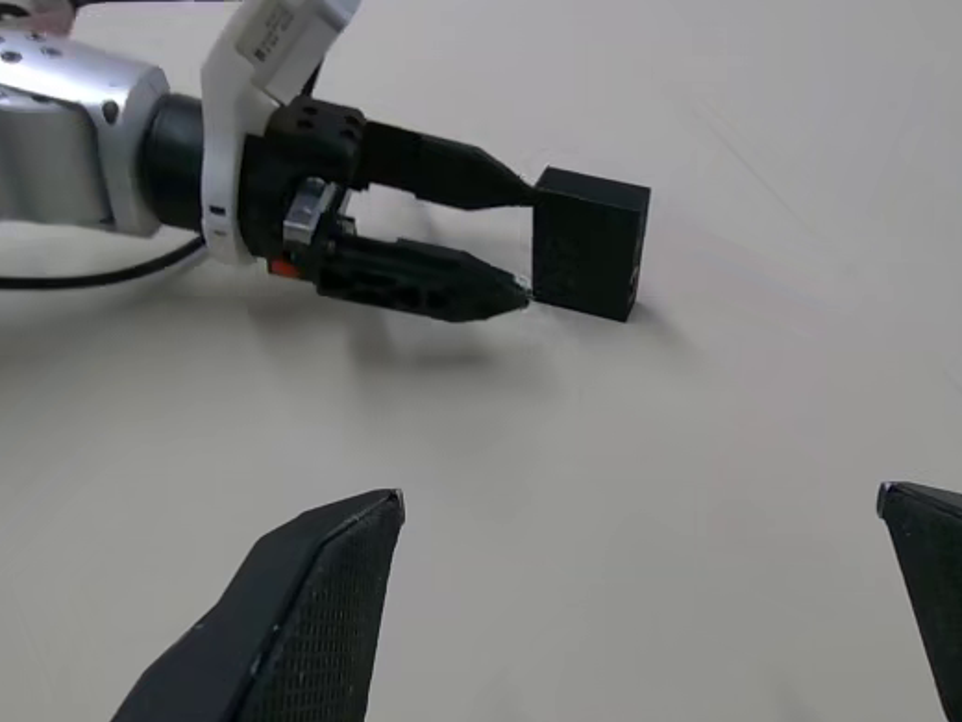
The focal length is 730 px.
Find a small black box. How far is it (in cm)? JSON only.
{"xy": [589, 221], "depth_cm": 29.0}
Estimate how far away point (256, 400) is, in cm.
28.2
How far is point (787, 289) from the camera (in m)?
0.35
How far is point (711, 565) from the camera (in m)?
0.24
